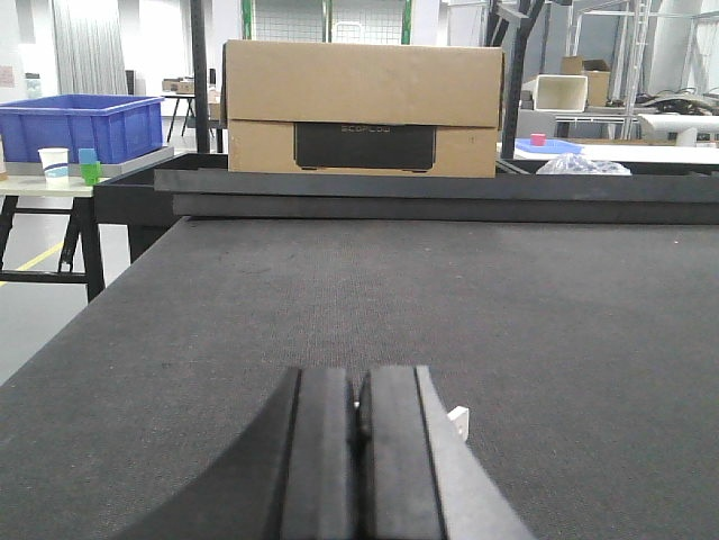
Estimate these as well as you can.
the blue bin located at <79, 125> observed depth (mm): 1355
camera-nearest of pixel <44, 506> and pixel <467, 118>: pixel <44, 506>
pixel <278, 303> z distance from camera (mm): 598
